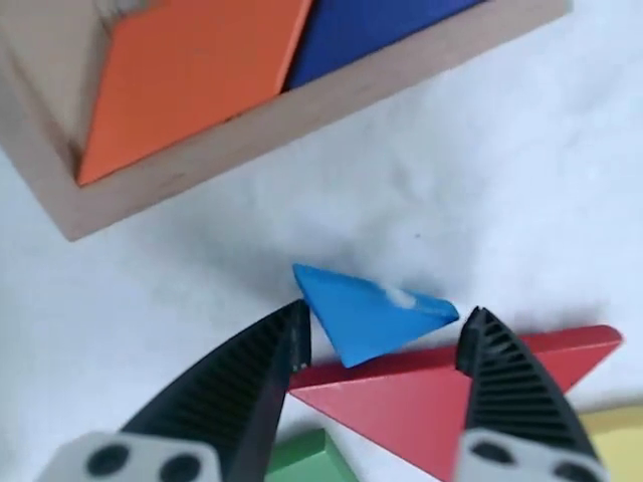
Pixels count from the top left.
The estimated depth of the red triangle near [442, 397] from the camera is 13.3 centimetres.
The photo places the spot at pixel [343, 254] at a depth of 12.2 centimetres.
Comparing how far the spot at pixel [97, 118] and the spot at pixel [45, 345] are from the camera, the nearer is the spot at pixel [97, 118].
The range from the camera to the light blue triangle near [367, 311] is 11.7 centimetres.
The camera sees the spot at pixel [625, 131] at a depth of 11.5 centimetres.
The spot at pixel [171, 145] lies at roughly 9.9 centimetres from the camera.
